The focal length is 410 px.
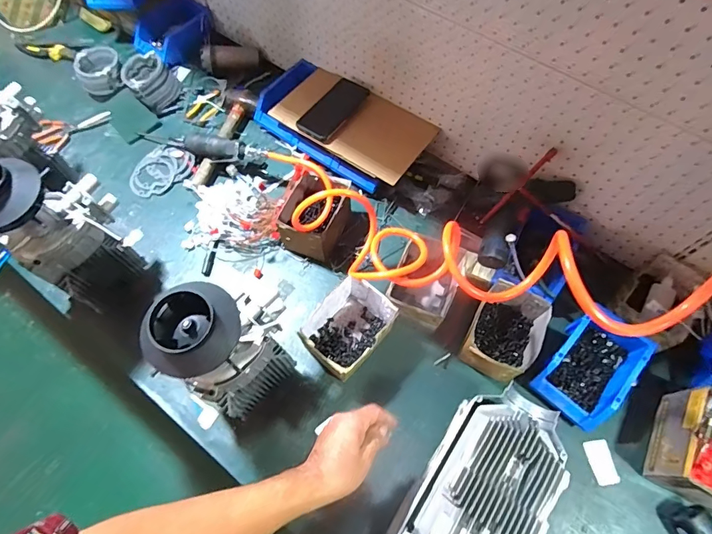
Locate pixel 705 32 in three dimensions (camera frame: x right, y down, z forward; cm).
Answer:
(40.9, -27.5, 48.3)

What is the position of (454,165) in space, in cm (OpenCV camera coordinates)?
(21.9, -22.5, 91.7)

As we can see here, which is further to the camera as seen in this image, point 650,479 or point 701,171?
point 650,479

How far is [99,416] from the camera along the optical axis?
1381 mm

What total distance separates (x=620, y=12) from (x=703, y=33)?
9.6 cm

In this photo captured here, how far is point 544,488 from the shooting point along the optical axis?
50.2 centimetres

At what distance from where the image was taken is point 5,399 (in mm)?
1413

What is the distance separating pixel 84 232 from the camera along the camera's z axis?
24.69 inches

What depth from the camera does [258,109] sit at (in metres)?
0.952

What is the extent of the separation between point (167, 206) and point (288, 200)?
31.3cm

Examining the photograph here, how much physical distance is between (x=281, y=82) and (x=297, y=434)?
757 millimetres

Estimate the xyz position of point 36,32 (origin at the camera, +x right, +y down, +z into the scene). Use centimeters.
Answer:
(-87.0, -63.8, 112.5)

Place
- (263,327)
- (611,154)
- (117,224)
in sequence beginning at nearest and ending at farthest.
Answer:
1. (263,327)
2. (611,154)
3. (117,224)

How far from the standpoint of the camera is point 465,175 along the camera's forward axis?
904 mm

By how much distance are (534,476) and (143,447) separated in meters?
1.283

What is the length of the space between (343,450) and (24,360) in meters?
1.518

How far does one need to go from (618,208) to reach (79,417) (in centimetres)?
164.8

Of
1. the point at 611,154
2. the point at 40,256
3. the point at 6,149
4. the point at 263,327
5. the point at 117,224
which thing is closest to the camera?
the point at 263,327

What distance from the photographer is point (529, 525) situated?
1.592 ft

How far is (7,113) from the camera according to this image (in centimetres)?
73.0

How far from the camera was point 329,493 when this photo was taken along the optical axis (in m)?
0.467

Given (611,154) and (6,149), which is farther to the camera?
(6,149)

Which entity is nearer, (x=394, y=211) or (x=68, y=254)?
(x=68, y=254)
